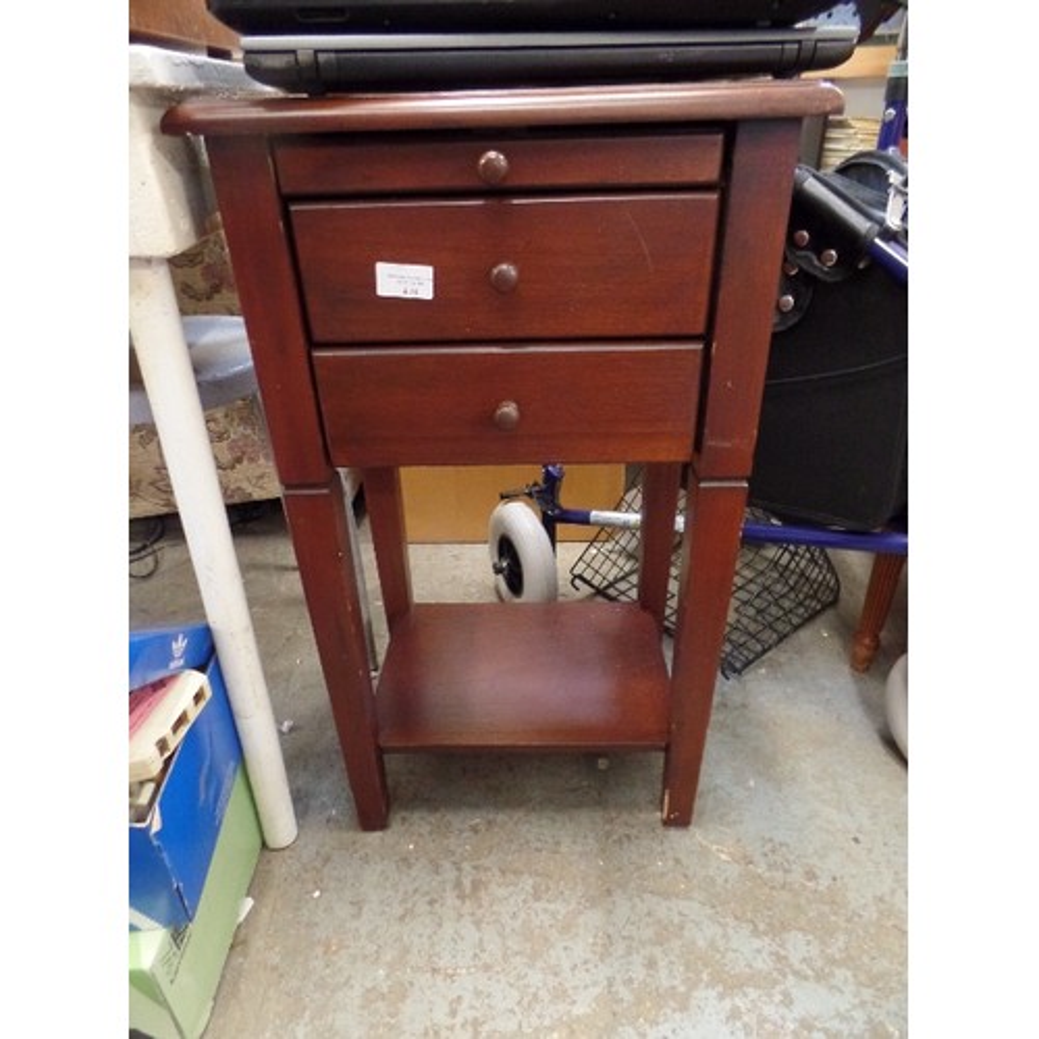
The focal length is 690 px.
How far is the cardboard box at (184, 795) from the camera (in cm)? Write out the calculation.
Opposite edges: (184, 625), (184, 928)
Physical size ≈ 28.8 cm
Apparent size = 928 − 625 = 303 px
Depth = focal length × physical size ÷ apparent size = 690 × 28.8 ÷ 303 = 65.6 cm
